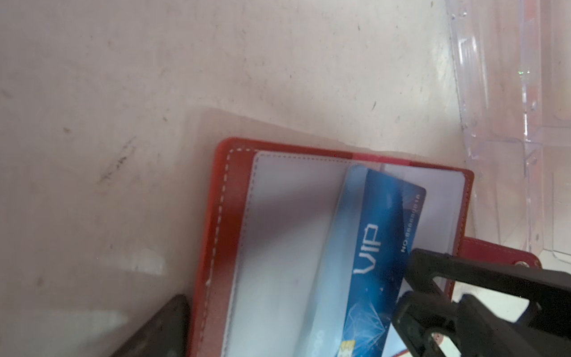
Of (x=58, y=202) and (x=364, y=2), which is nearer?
(x=58, y=202)

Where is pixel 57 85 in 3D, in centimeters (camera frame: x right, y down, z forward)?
(-5.3, -2.1, 7.7)

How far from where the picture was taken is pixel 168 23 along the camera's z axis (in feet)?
0.270

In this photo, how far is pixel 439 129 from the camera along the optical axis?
151 mm

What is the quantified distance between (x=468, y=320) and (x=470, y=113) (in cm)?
11.9

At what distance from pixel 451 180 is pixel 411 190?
34 mm

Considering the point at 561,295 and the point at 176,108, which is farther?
the point at 561,295

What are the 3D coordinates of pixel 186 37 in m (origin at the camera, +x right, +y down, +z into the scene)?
(-0.027, -0.037, 0.085)

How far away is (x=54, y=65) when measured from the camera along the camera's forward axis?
0.075 meters

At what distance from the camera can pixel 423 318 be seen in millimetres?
115

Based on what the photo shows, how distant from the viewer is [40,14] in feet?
0.235

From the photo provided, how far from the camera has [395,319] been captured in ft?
0.396

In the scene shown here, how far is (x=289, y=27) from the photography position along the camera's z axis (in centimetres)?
9.7

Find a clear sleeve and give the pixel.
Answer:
(324, 298)

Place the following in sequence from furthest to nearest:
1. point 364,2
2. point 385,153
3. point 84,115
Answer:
point 385,153 → point 364,2 → point 84,115

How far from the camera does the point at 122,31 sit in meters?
0.079

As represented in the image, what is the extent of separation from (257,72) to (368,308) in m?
0.108

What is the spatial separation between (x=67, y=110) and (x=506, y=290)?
0.174 m
